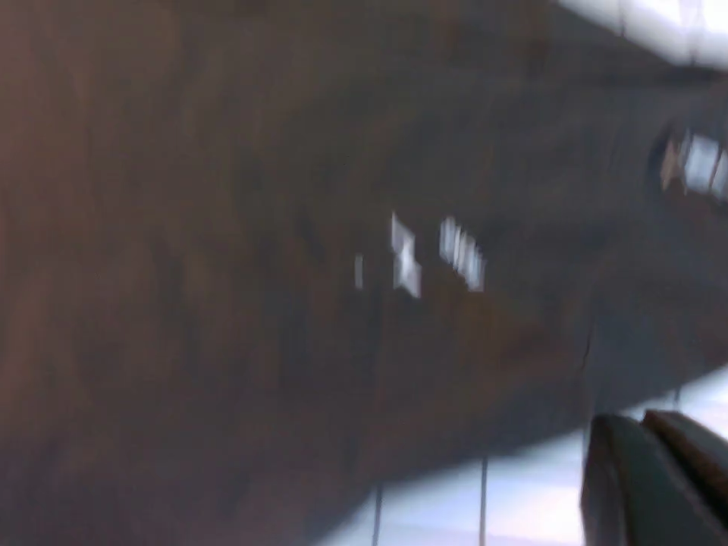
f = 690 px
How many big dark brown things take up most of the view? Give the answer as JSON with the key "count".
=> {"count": 1}
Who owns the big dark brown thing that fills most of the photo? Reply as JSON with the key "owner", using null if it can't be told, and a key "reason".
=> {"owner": null, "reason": "The photo can't show who owns it."}
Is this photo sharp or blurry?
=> The photo is blurry, with soft and smeared edges.
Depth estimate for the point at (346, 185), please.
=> Approx. 40.4 cm
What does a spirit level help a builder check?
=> It helps check whether a surface is perfectly horizontal or vertical.
